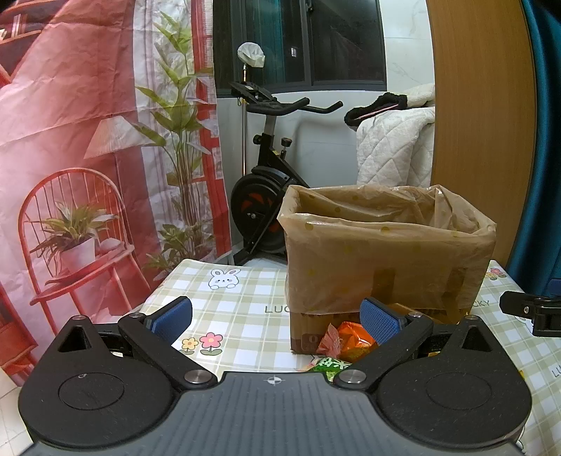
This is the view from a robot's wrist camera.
(1) Give me the range from the camera to the printed red backdrop located at (88,158). Tell me briefly.
Solution: Maybe 66.3 centimeters.
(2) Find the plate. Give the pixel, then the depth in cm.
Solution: I don't see a plate.
(3) For this image, determine the depth of the surface at (143,221). Answer in a sentence.
Solution: It's roughly 91.0 centimeters from the lens.
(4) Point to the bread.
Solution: I can't see the bread here.
(5) Determine whether the surface at (58,287) is positioned farther from the camera than the orange packet. Yes or no?
Solution: yes
(6) Where in the image do you see a tan plastic bag, and how far from the camera (in cm)?
Solution: (386,253), 29.9 centimeters
